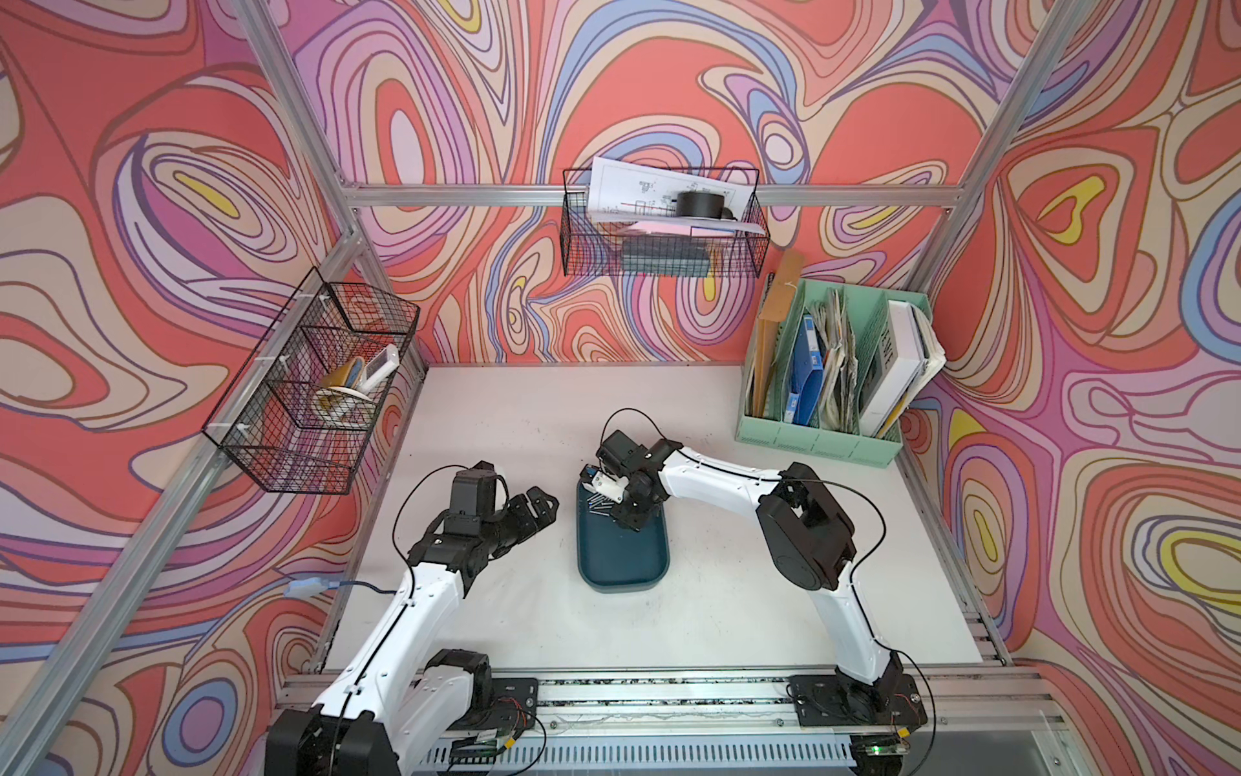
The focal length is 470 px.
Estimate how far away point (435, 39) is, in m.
0.746
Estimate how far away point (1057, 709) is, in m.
0.745
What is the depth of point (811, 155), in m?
0.886
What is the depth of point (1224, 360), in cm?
52.7
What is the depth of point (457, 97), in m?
0.808
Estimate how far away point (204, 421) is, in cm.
58.8
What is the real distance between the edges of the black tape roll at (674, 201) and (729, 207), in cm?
9.6
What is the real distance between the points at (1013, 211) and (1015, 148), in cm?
10.8
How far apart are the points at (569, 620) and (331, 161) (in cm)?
92.7
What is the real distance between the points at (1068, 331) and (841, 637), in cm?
56.8
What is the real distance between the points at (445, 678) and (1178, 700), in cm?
91.3
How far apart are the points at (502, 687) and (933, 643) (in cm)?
72.7
